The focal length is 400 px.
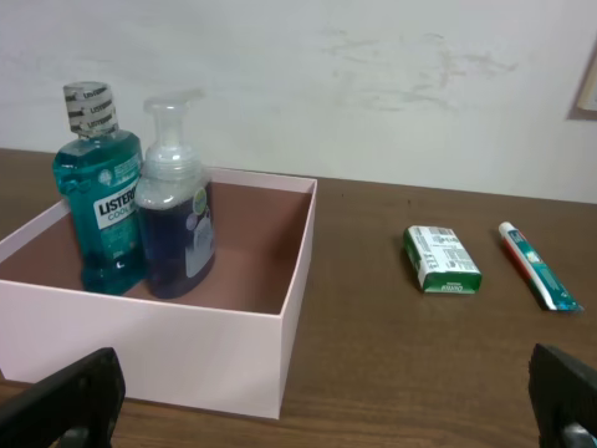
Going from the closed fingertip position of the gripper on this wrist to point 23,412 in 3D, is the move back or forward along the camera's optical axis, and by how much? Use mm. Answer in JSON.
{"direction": "back", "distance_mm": 27}

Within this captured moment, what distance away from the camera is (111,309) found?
0.747 ft

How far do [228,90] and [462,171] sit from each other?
368 mm

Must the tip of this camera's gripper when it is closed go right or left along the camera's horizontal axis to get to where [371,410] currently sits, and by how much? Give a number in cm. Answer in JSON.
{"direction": "right", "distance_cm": 4.6}

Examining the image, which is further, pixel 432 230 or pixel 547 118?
pixel 547 118

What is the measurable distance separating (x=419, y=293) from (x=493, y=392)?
4.61 inches

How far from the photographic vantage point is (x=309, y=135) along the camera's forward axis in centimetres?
60.1

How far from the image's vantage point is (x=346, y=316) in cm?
35.7

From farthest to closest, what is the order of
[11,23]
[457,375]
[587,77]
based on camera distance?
[11,23], [587,77], [457,375]

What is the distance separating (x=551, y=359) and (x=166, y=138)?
11.66 inches

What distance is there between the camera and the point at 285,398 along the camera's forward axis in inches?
11.03

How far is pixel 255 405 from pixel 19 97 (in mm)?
608

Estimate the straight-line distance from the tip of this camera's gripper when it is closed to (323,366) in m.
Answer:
0.225

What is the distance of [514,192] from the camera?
616 mm

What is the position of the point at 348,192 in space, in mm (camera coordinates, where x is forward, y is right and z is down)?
(589, 74, -46)

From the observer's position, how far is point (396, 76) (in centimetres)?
54.5

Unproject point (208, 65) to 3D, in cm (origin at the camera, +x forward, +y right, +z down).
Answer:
(56.2, -12.4, -22.0)

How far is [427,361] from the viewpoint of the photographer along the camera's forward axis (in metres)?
0.315

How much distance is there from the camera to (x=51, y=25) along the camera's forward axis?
0.557 m

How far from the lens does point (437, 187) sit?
0.623 metres

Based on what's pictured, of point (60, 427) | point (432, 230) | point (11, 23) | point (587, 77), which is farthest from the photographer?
point (11, 23)

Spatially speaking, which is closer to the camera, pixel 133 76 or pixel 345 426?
pixel 345 426

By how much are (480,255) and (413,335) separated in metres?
0.174

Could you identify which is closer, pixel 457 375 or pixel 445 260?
pixel 457 375

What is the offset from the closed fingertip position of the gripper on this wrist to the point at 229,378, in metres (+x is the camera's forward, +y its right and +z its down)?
(0.151, -0.045, 0.059)

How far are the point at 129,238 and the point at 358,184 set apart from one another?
14.42 inches

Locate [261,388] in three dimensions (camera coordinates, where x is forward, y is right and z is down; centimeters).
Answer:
(24.7, -2.2, 10.1)
